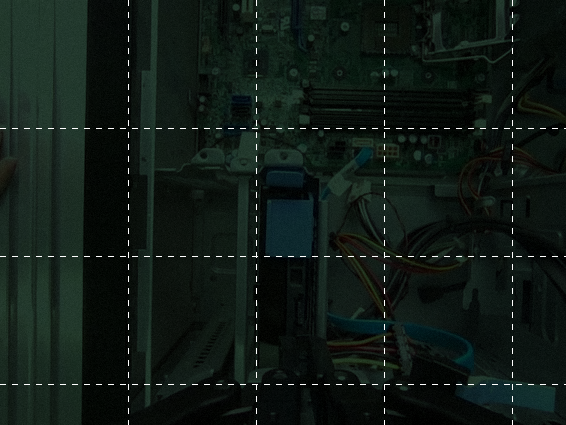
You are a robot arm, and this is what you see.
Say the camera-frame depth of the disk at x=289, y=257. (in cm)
15.7

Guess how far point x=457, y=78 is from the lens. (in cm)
29.2

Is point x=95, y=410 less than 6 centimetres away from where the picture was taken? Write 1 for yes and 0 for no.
0

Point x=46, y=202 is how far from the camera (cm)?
31.9

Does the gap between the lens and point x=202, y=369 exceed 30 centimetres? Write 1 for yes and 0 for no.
0

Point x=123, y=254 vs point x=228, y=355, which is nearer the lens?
point x=123, y=254

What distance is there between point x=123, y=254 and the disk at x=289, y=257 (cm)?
7.0

